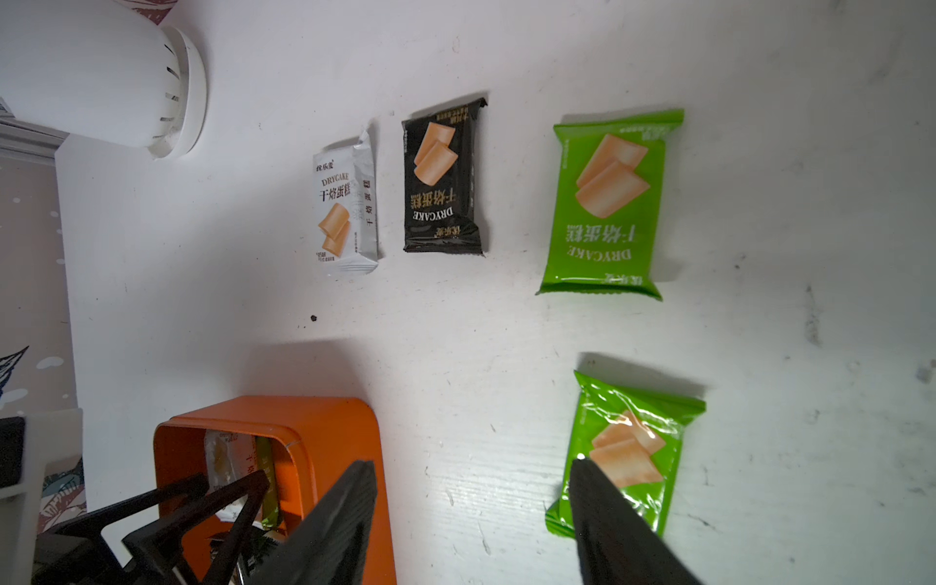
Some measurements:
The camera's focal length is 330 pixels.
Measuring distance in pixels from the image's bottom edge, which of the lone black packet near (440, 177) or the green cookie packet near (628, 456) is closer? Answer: The green cookie packet
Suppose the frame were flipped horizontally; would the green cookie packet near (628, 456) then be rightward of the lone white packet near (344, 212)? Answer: No
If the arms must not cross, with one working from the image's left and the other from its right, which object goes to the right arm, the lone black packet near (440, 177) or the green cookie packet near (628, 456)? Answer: The green cookie packet
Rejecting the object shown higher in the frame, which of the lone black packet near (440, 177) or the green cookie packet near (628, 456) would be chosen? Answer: The green cookie packet
